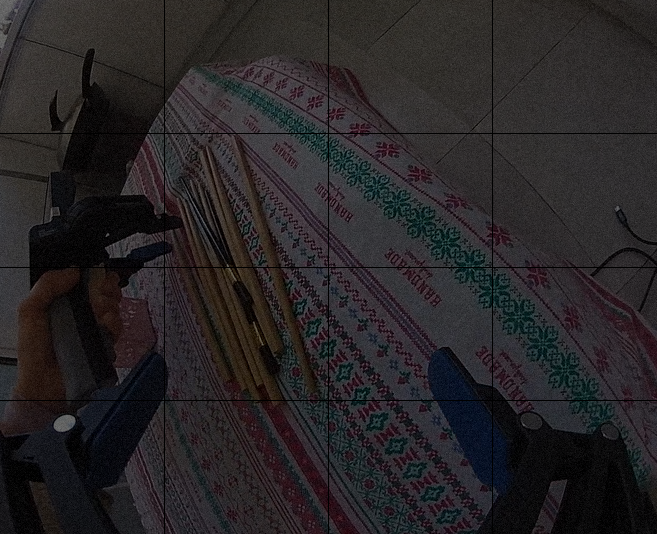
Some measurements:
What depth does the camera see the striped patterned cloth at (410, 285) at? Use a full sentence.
The depth of the striped patterned cloth at (410, 285) is 16.4 cm.

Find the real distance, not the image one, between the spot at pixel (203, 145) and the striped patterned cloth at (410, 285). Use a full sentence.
A string stretched from the spot at pixel (203, 145) to the striped patterned cloth at (410, 285) would measure 27.6 cm.

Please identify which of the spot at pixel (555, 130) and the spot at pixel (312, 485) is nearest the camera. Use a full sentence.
From the camera's viewpoint, the closer of the spot at pixel (555, 130) and the spot at pixel (312, 485) is the spot at pixel (312, 485).

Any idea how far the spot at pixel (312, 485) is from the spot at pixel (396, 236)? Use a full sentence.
Going straight from the spot at pixel (312, 485) to the spot at pixel (396, 236) covers 16.8 cm.

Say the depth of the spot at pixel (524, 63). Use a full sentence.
From the viewpoint of this photo, the spot at pixel (524, 63) is 35.0 cm away.

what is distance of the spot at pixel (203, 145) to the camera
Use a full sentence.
The spot at pixel (203, 145) is at a depth of 32.1 cm.

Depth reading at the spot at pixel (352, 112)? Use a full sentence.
The spot at pixel (352, 112) is at a depth of 21.3 cm.

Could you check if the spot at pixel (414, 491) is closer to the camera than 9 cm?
No

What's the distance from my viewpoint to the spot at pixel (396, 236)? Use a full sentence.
The spot at pixel (396, 236) appears at a camera distance of 17.1 cm.

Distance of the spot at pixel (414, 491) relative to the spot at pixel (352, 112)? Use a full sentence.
As the crow flies, the spot at pixel (352, 112) to the spot at pixel (414, 491) is 24.3 cm.

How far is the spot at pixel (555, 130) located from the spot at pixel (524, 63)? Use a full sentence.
Between the spot at pixel (555, 130) and the spot at pixel (524, 63), the distance is 12.6 cm.

